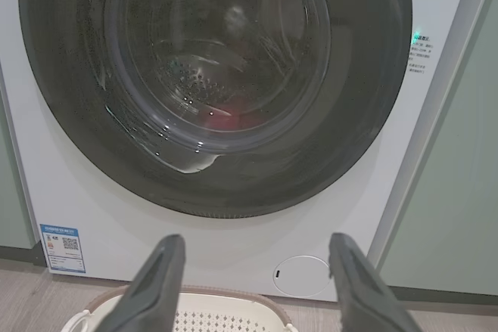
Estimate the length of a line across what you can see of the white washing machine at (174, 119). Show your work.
True size ≈ 61.6 cm
Opposite edges: (10, 119), (415, 119)
Size in the image = 415 − 10 = 405 px
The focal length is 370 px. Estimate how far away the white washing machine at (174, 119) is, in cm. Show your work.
Depth = focal length × true size / size in the image = 370 × 61.6 / 405 = 56.3 cm
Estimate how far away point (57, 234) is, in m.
0.691
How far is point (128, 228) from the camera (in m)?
0.676
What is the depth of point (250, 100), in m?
0.560
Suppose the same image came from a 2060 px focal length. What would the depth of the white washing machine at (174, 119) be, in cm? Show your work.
Depth = focal length × true size / size in the image = 2060 × 61.6 / 405 = 313.3 cm
